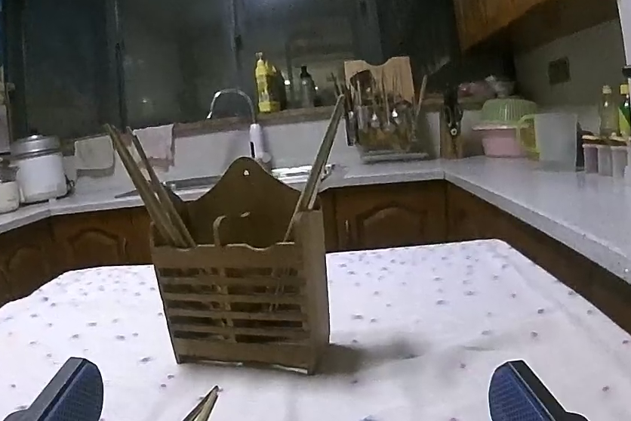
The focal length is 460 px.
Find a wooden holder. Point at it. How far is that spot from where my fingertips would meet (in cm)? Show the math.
Where the fingertips would meet: at (295, 350), depth ≈ 12.9 cm
Wooden holder: at (243, 296), depth ≈ 37.3 cm
Forward = object depth - fingertip depth = 37.3 - 12.9 = 24.4 cm
Right of the fingertips ≈ -4.0 cm
Down from the fingertips ≈ 2.4 cm
Straight-line distance = √(forward² + right² + down²) = √(24.4² + (-4.0)² + 2.4²) = 24.8 cm
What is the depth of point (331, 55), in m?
2.107
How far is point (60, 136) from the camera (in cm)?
227.8
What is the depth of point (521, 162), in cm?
134.6
